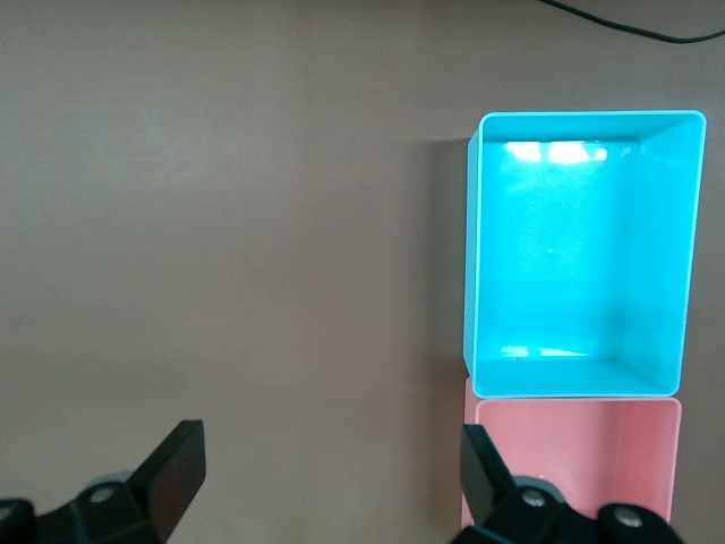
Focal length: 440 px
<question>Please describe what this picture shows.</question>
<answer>Two black gripper fingers reach in over a plain grey-brown surface with an empty blue bin, a pink bin partly hidden by one finger, and a black cable at the top.</answer>
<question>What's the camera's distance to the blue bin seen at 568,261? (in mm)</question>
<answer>about 587 mm</answer>
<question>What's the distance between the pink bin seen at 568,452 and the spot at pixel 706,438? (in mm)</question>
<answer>about 193 mm</answer>
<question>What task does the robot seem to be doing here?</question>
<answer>It may be getting ready to sort or place items into containers, though no items are in view.</answer>
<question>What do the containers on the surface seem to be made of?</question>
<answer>They seem to be made of smooth, glossy plastic.</answer>
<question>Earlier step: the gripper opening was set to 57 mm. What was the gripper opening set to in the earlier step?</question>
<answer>It was set to 57 mm.</answer>
